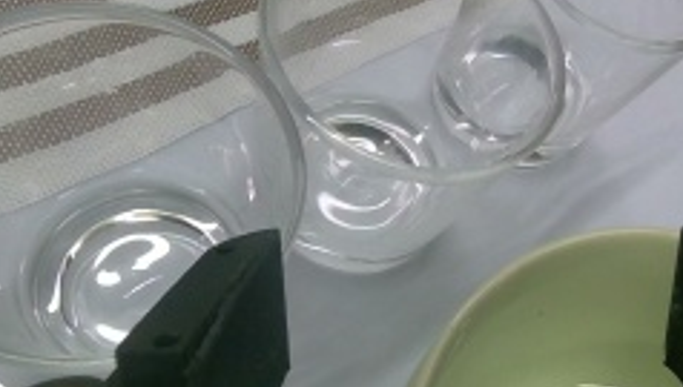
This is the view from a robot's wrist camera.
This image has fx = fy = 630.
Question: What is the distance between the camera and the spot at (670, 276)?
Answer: Roughly 0.146m.

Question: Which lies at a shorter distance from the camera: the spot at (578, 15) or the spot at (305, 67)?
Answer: The spot at (578, 15).

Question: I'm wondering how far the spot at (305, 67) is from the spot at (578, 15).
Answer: Roughly 0.109m.

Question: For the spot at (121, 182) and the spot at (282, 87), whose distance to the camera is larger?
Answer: The spot at (121, 182).

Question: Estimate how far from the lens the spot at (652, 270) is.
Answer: Roughly 0.145m.

